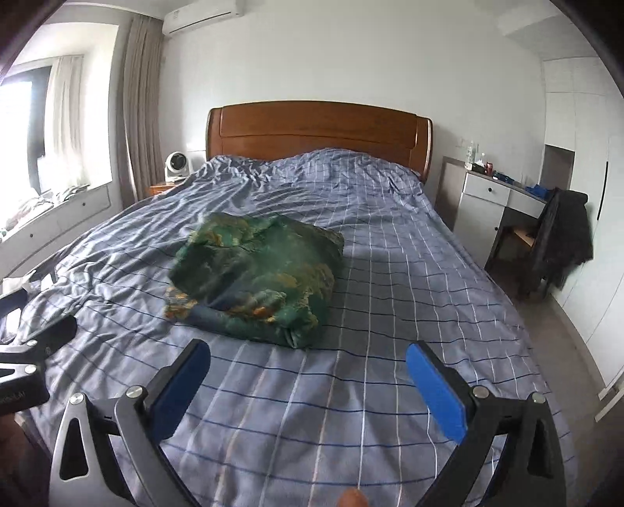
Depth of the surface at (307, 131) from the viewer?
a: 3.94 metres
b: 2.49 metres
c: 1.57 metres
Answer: c
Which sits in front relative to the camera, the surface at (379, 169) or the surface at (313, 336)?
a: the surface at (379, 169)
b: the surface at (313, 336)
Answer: b
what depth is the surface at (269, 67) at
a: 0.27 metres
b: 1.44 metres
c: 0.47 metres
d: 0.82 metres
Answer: b
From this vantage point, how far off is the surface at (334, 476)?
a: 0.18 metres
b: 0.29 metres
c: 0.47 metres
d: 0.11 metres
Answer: a
